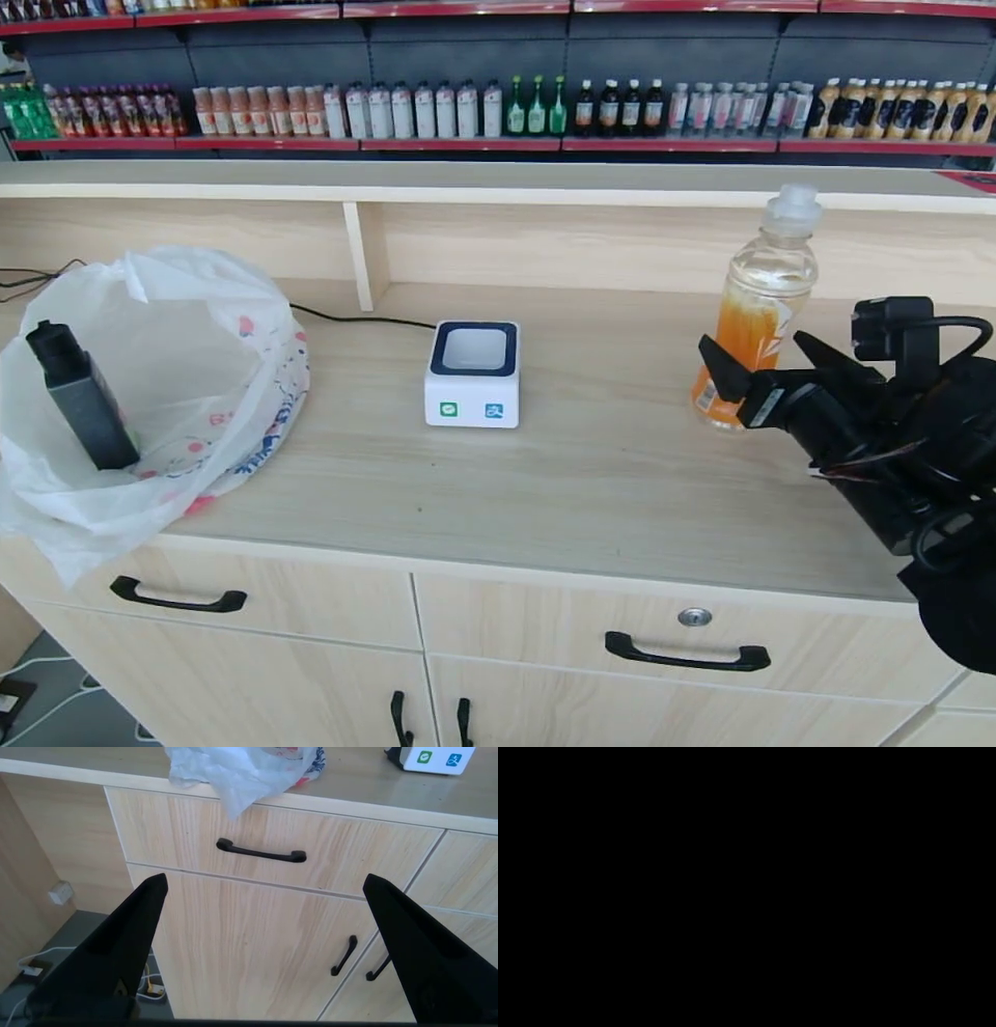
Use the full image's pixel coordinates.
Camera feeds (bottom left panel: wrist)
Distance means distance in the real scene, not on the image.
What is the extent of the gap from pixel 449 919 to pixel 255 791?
0.370 metres

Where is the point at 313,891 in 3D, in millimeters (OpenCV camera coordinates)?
(101, -1, 405)

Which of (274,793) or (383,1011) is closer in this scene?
(274,793)

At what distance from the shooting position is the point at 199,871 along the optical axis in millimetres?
411

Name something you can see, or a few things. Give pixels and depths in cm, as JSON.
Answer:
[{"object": "drawer", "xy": [311, 832], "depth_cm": 34.0}]

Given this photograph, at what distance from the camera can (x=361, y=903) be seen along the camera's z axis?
40.9 cm

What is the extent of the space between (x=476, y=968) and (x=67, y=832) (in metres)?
1.217

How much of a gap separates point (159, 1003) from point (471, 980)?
1.134 m

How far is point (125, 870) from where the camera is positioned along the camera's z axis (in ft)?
3.515

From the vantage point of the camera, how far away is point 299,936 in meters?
0.484

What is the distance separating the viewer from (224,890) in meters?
0.431

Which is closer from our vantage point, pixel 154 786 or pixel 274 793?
pixel 274 793

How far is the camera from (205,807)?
33.6 cm

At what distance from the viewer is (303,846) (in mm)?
355

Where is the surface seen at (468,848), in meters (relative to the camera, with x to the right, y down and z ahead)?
(0.276, -0.055, 0.322)

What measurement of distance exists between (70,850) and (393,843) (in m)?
1.170

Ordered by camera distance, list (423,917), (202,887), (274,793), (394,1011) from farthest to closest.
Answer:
(394,1011) → (202,887) → (274,793) → (423,917)

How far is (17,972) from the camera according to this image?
3.588ft
